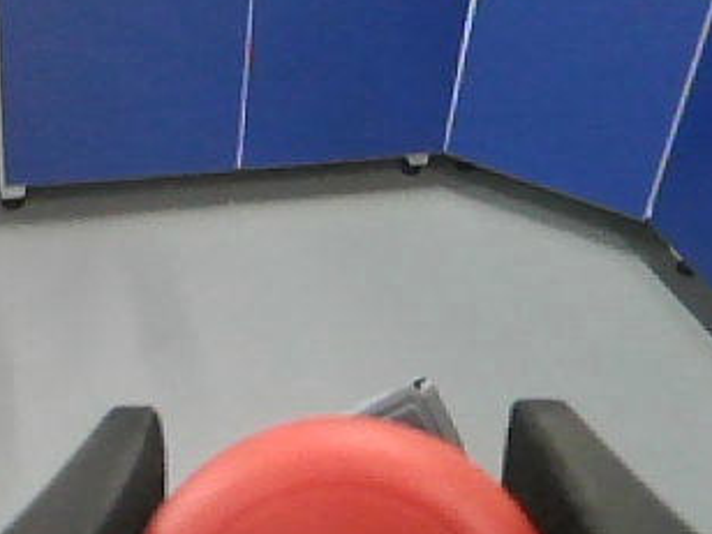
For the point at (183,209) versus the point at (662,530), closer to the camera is the point at (662,530).
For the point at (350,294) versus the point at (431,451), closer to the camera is the point at (431,451).
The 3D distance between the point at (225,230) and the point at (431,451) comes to 1.87 metres.
